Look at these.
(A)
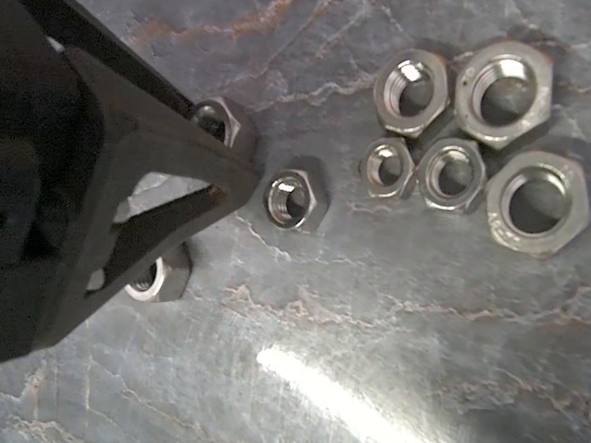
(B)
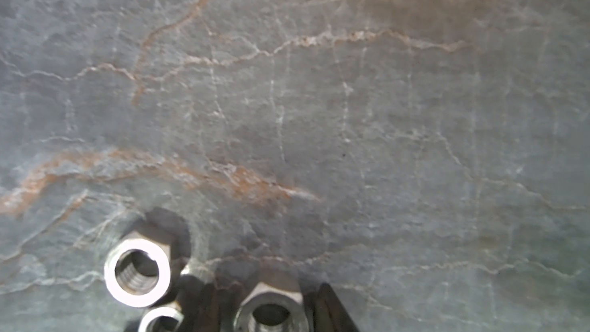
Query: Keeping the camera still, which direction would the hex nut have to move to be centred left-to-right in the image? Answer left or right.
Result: Right
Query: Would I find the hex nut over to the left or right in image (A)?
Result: Right
